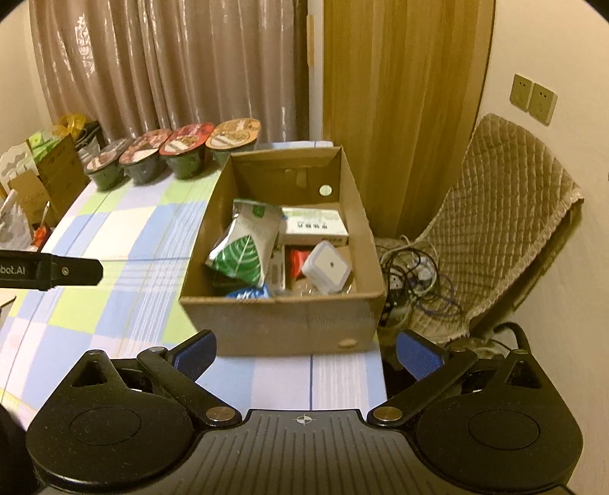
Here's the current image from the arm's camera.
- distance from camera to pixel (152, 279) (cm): 46.1
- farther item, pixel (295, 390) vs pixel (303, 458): pixel (295, 390)
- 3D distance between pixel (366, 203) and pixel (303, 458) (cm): 97.7
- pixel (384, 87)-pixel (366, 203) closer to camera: pixel (384, 87)
